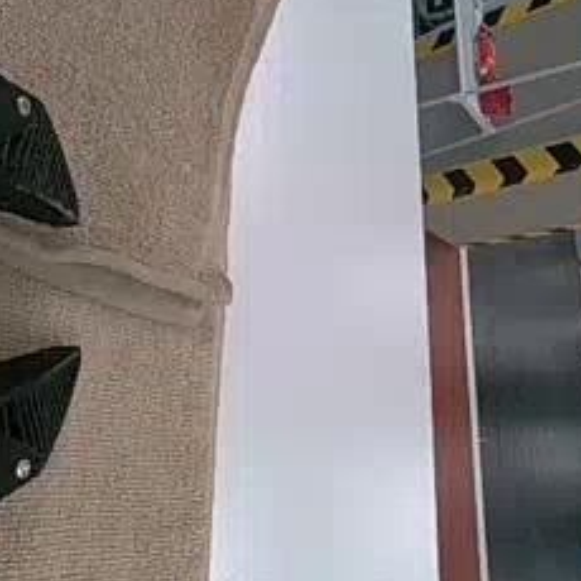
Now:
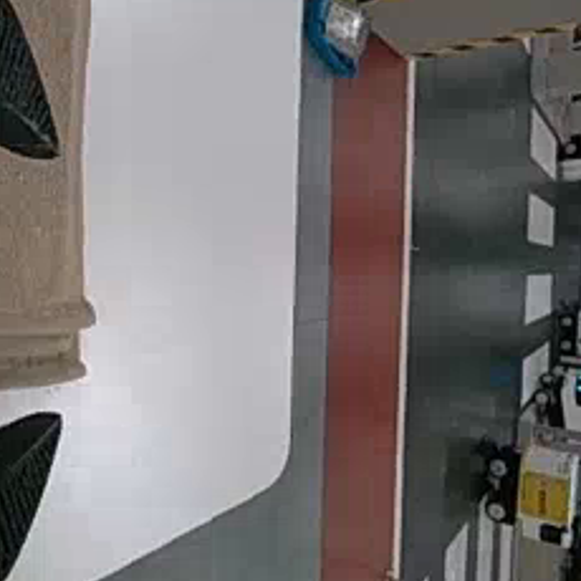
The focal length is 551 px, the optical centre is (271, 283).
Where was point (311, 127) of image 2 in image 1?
hidden
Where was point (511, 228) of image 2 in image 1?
[578, 396]
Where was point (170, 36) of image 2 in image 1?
[302, 548]
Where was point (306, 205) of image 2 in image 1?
hidden
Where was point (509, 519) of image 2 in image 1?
out of view
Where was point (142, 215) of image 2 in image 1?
out of view
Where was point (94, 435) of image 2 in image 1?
out of view
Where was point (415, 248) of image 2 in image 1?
[483, 437]
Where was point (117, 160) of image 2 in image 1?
out of view
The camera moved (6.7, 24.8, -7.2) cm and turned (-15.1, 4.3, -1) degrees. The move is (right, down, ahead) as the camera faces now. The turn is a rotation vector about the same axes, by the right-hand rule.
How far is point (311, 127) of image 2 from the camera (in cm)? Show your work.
In image 1: hidden, so can't triangulate
Depth ≈ 230.4 cm
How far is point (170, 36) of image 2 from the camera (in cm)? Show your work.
In image 1: (302, 548)
Lens distortion: small
With the camera's turn undone = (302, 548) rotated by (15.1, -4.3, 1) degrees = (256, 386)
Shift in y = 386 - 36 = 350 px
Pixels from centre = 386 - 283 = 103 px
Depth = (focal length × move down - pixels from centre × move ahead) / shift = (551 × 24.8 - 103 × (-7.2)) / 350 = (13664.8 - (-741.6)) / 350 = 14406.4 / 350 = 41.2 cm
